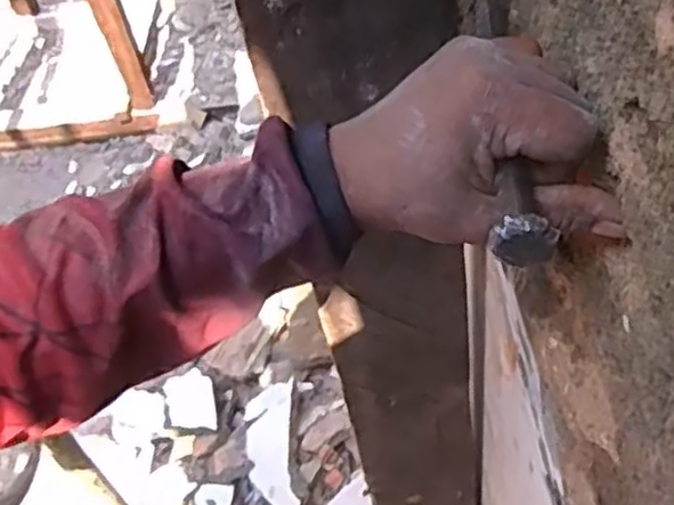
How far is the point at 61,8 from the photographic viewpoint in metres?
2.70

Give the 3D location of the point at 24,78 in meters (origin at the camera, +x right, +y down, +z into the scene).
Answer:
(-0.979, -0.556, 2.510)

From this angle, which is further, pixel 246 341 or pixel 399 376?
pixel 246 341

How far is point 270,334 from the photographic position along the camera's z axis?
5.295ft

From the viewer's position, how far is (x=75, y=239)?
0.33m

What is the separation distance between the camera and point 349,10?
0.41m

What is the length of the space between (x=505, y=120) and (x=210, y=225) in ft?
0.42

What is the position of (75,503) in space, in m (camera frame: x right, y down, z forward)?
(-0.476, 0.460, 1.523)

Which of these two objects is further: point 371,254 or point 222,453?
point 222,453

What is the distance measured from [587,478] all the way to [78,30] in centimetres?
256.8

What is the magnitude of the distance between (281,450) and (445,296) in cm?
89.9

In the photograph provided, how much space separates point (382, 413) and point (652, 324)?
440 millimetres

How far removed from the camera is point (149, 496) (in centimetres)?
150.9

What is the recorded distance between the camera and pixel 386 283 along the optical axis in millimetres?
581

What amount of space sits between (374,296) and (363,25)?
0.24 metres

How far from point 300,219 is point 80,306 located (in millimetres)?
95

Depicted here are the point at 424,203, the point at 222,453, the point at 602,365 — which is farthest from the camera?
the point at 222,453

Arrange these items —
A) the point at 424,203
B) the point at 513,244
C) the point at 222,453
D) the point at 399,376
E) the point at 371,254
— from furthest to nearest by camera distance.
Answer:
the point at 222,453, the point at 399,376, the point at 371,254, the point at 424,203, the point at 513,244

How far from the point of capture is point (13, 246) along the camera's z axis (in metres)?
0.33

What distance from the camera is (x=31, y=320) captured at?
0.33 m

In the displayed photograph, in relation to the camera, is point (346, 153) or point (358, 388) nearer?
point (346, 153)

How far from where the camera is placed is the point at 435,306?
605 millimetres

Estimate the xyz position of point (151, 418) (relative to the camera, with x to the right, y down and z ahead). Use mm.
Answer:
(-368, 331, 1629)
